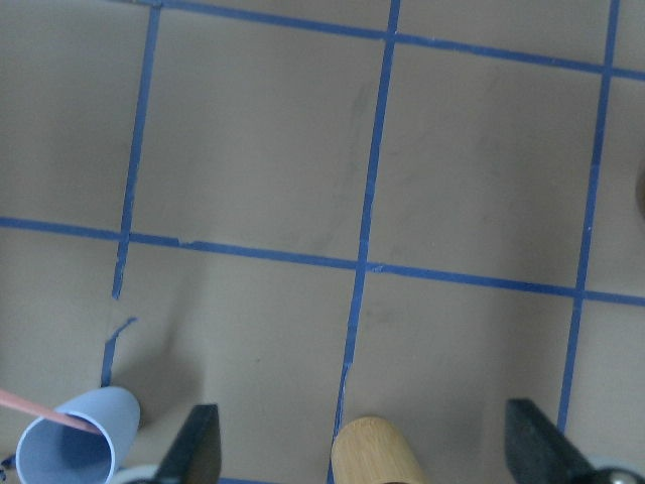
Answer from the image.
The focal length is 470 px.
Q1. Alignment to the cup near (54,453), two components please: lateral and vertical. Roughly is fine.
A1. Left by 0.26 m, down by 0.16 m

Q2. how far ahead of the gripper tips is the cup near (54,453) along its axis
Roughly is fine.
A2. 0.24 m

